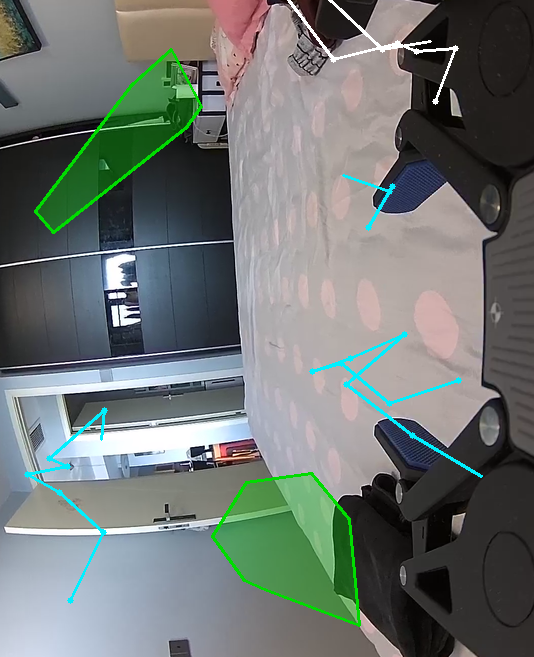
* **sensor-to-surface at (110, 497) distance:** 2.18 m
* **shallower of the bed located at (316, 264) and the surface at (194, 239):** The bed located at (316, 264)
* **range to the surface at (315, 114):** 0.60 m
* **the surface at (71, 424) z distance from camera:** 3.49 m
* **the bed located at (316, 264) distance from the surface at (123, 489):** 2.30 m
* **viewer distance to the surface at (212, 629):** 1.24 m
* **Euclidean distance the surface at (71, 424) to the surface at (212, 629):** 2.89 m
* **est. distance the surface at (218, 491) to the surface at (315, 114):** 2.24 m
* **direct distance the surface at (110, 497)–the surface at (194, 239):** 1.81 m
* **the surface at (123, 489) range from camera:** 2.30 m
